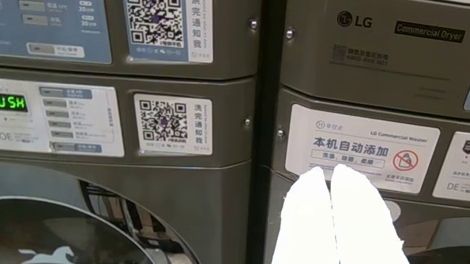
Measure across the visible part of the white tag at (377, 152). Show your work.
Real size ≈ 18.7 cm
Edges: (289, 138), (429, 161)
Size in pixels = √((429 − 289)² + (161 − 138)²) = 142 px
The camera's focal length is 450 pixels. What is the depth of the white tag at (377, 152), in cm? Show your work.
Distance = focal length × real size ÷ size in pixels = 450 × 18.7 ÷ 142 = 59.3 cm
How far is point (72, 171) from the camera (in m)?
0.632
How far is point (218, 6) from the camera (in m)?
0.508
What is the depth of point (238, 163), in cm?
65.8
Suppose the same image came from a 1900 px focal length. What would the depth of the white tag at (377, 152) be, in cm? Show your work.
Distance = focal length × real size ÷ size in pixels = 1900 × 18.7 ÷ 142 = 250.2 cm
